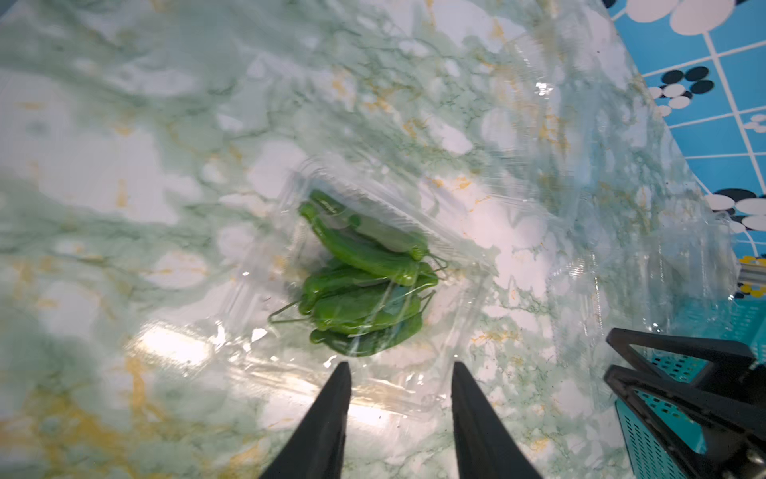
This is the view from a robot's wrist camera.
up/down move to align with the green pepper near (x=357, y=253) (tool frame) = Down by 0.027 m.
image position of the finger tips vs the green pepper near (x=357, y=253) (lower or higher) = Lower.
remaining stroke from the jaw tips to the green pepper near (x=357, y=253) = 0.119 m.
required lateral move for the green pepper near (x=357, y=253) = Left.
